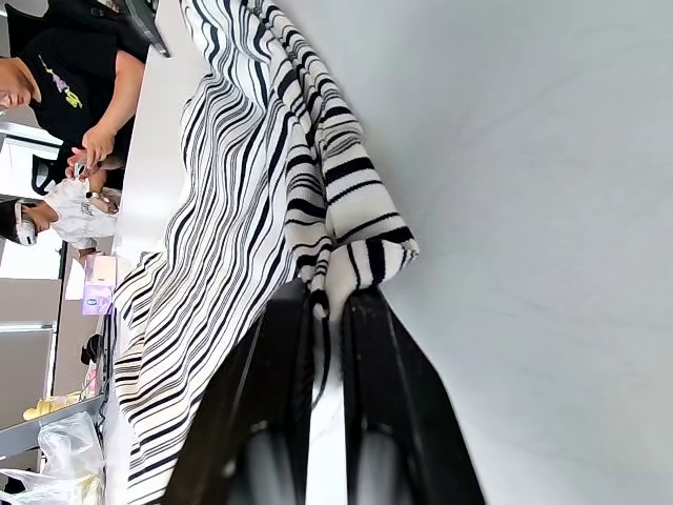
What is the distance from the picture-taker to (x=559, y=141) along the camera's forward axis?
0.260ft

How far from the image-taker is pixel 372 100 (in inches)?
4.72

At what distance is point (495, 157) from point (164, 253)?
302 mm

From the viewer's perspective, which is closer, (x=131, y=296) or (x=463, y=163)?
(x=463, y=163)

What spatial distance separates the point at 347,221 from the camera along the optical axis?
9.8 cm

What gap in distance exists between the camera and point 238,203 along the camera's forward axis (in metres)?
0.20

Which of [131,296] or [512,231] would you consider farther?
[131,296]

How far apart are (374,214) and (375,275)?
2.4 cm

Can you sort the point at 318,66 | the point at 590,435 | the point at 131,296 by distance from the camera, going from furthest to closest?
the point at 131,296, the point at 318,66, the point at 590,435

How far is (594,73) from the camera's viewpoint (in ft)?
0.25

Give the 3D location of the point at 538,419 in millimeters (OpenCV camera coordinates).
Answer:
(49, 37, 78)

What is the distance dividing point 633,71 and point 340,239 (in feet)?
0.26

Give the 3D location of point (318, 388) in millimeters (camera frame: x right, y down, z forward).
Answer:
(-6, 34, 92)

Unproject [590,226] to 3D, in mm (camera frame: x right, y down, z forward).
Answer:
(59, -10, 74)

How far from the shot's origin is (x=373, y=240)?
87mm

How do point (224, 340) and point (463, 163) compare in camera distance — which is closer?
point (463, 163)

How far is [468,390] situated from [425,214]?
2.07 inches

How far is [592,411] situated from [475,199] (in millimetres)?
58

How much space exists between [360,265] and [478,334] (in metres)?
0.04

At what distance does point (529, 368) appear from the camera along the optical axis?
0.08m

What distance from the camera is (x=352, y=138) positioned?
0.12 m

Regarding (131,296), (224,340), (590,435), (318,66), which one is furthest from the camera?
(131,296)

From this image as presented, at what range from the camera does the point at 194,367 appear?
0.714ft
